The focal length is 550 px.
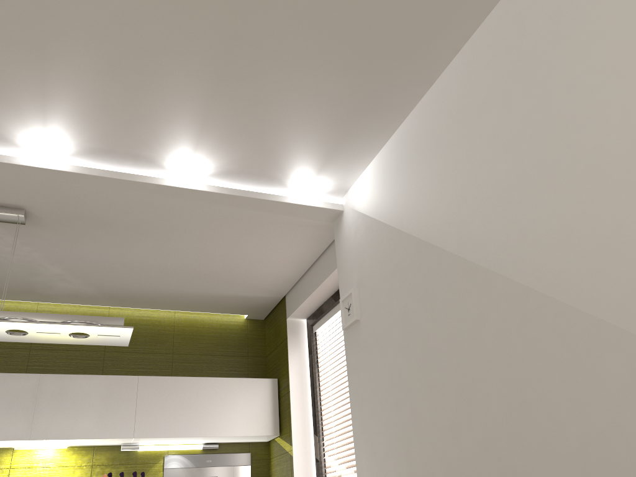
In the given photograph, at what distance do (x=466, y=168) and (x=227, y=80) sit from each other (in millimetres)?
1078

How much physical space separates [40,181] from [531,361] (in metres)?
2.44

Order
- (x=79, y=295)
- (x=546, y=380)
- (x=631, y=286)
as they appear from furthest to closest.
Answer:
(x=79, y=295)
(x=546, y=380)
(x=631, y=286)

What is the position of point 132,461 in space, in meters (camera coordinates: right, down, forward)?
(-1.36, 1.63, 4.03)

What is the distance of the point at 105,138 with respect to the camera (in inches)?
105

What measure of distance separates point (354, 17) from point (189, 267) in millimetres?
2258

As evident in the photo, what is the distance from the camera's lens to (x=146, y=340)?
446cm

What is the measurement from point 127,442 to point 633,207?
365 centimetres

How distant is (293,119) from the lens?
264cm

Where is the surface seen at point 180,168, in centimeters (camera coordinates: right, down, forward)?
(-73, -37, 293)

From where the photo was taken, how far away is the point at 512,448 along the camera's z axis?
5.85ft

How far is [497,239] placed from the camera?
196cm

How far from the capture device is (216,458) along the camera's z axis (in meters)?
4.24

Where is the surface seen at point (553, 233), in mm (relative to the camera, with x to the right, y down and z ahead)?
(736, -15, 1724)

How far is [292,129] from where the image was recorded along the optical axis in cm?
271

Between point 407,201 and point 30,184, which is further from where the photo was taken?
point 30,184

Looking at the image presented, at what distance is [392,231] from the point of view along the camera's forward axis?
2696mm

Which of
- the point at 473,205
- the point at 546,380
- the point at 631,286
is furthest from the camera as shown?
the point at 473,205

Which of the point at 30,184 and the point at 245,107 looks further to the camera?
the point at 30,184

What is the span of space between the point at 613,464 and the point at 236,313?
3597mm

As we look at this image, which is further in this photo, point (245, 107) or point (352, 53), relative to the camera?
point (245, 107)

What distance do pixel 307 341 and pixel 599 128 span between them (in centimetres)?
312

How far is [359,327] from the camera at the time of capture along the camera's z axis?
9.54ft
